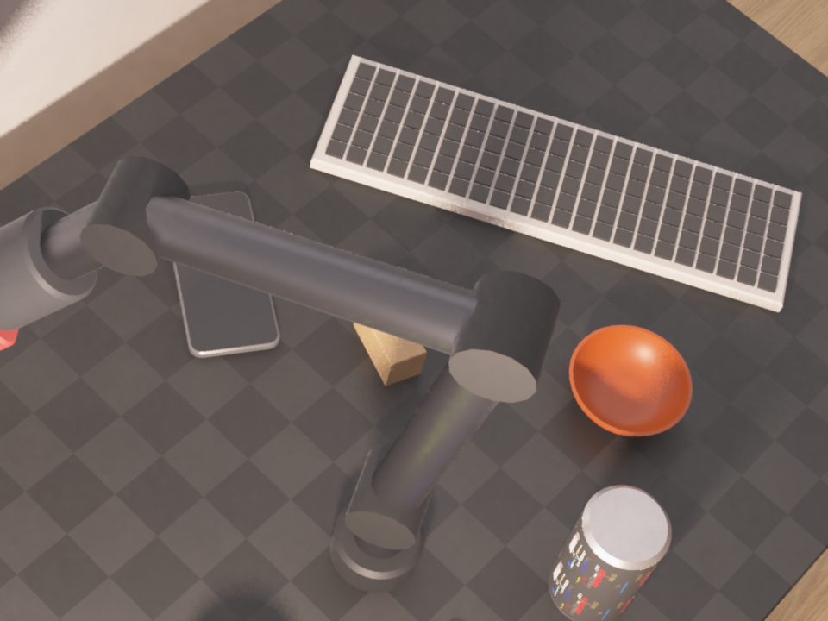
farther from camera: the can at (609, 554) or the bowl at (630, 380)? Tell me briefly.
Answer:
the bowl
When you look at this photo, can you tell me which of the two, the spot at pixel (372, 461) or the spot at pixel (441, 166), is positioned farther away from the camera that took it? Tell me briefly.
Answer:
Farther: the spot at pixel (441, 166)
What's the depth of the keyboard at (561, 182) in this frame? Tell me briefly.
Answer:
1.44m, roughly.
Is the spot at pixel (357, 145) nearer the camera than the spot at pixel (53, 542), or is it the reverse? Tell me briefly.
Answer:
The spot at pixel (53, 542) is closer.
Given 0.61m, is the spot at pixel (740, 325) nearer the camera than that?
Answer:
no
What's the z-distance of the spot at pixel (159, 44) from the camera? Tell me briefly.
Answer:
It's about 1.54m away.
Is the spot at pixel (192, 198) out past 2m from the camera?
Answer:
no
What distance separates the bowl at (630, 380) from the keyboard at (561, 182)? Tell me briefly.
Answer:
Looks like 0.20m.
